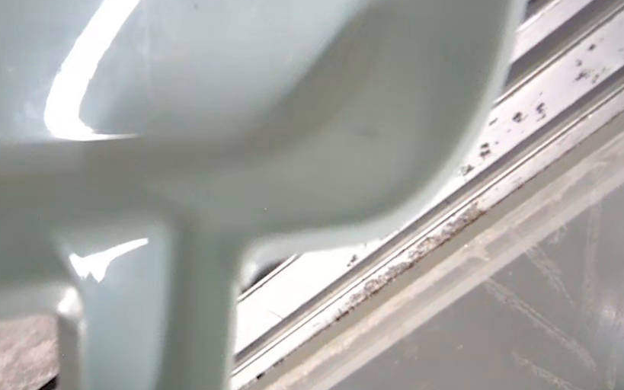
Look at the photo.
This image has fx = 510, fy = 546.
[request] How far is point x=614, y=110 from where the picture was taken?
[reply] about 19.3 centimetres
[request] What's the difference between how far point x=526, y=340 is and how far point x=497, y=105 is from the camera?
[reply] about 9.8 centimetres
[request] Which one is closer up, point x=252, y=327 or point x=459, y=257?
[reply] point x=252, y=327
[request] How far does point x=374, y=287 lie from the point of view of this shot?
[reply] about 18.7 centimetres
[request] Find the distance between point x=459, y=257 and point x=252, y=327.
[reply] about 7.2 centimetres
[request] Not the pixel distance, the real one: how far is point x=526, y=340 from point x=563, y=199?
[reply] about 8.0 centimetres
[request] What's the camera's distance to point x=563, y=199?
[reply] about 20.5 centimetres
